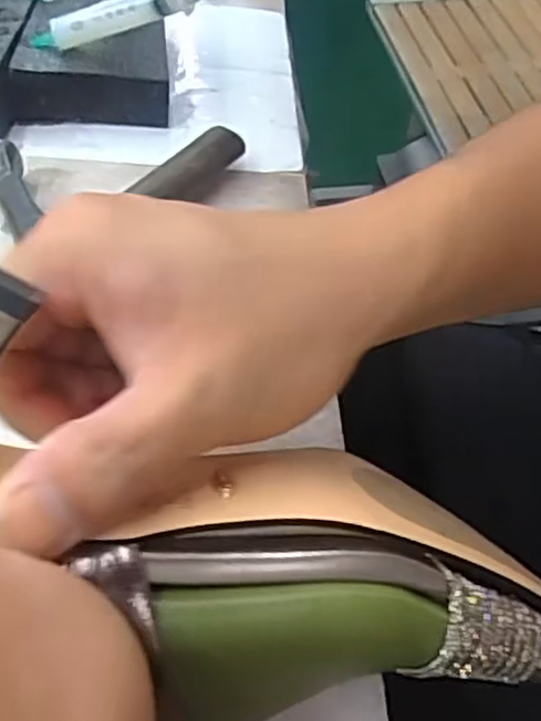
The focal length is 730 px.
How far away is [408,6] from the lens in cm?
104.8

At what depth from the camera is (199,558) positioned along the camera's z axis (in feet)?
0.597

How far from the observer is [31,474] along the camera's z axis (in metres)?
0.161

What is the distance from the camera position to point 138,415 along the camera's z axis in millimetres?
174

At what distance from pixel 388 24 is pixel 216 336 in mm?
975

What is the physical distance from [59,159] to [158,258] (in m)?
0.236

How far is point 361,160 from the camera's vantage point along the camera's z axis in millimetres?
1519

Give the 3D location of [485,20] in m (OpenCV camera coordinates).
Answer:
(0.303, -0.485, 1.050)

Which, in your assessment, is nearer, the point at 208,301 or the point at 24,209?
the point at 208,301

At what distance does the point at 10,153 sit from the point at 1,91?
0.052 meters

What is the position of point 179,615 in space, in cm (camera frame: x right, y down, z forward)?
(-2.2, 6.2, 17.8)

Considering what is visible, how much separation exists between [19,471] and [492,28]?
106.7cm

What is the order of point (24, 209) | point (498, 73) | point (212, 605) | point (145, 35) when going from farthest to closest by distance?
point (498, 73) → point (145, 35) → point (24, 209) → point (212, 605)

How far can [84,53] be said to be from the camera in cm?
39.2

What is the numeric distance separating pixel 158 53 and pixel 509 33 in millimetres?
792

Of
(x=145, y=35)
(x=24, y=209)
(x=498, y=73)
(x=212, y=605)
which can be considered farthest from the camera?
(x=498, y=73)

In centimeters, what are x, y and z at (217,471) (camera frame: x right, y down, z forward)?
(-1.5, 3.0, 20.2)

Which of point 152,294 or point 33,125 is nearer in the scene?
point 152,294

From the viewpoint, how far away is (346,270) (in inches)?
7.95

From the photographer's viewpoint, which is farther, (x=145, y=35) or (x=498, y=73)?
(x=498, y=73)

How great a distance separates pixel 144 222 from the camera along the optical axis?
0.192 m

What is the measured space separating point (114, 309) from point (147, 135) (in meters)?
0.254

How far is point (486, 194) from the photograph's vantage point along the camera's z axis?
240 millimetres
